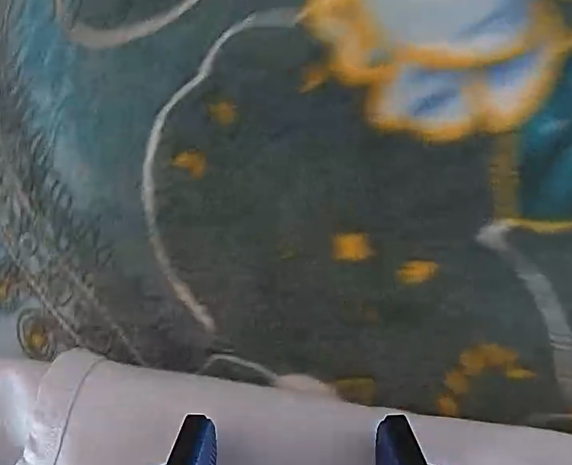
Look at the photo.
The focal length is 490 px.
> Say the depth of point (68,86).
14.6 cm.
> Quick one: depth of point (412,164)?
11.2 cm.
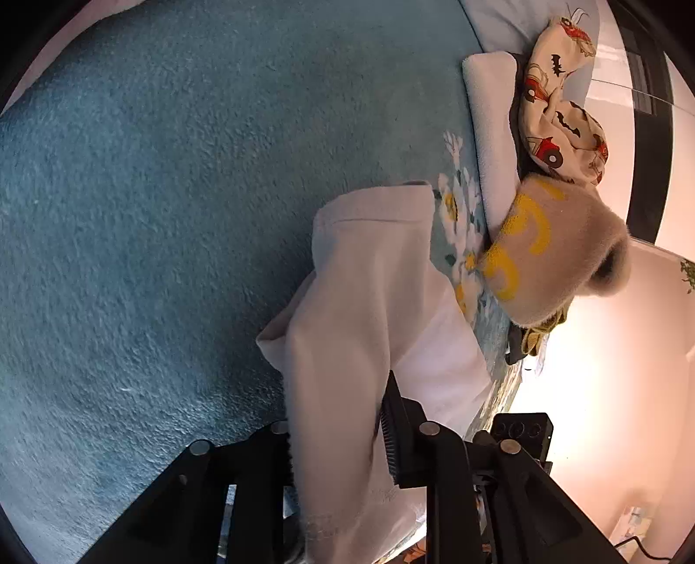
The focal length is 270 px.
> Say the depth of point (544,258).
22.0 cm.
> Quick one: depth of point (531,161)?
24.5 cm.
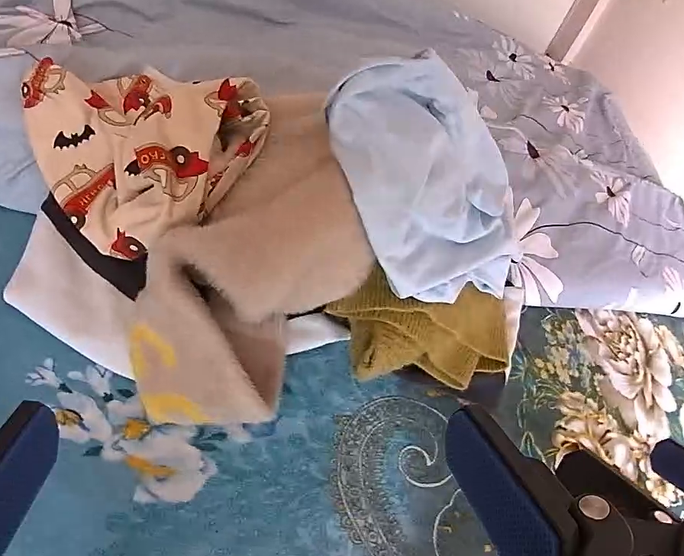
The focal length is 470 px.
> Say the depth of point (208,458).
38.3 cm.
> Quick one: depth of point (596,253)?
63.3 cm.
